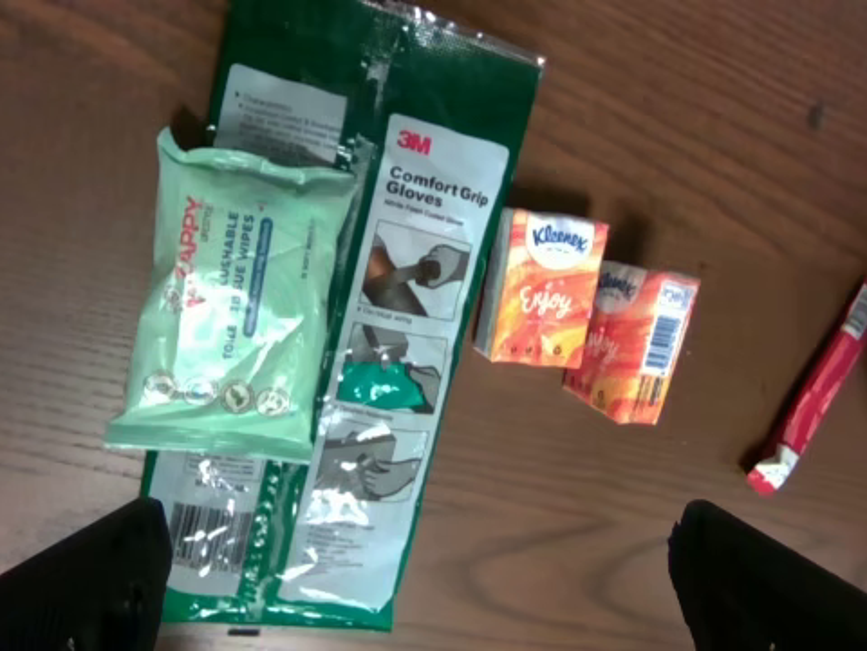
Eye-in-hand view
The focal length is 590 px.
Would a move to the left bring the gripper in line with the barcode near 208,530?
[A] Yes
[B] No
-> A
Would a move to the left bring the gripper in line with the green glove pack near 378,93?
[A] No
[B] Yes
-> B
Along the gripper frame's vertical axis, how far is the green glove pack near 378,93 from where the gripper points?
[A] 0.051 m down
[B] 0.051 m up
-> B
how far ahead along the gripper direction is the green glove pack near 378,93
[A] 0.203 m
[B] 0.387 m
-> A
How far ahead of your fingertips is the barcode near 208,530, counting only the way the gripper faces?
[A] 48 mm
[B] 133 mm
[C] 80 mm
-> B
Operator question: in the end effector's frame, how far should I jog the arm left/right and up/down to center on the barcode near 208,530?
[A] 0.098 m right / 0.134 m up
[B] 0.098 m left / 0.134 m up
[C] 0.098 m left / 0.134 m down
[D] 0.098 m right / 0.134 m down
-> C
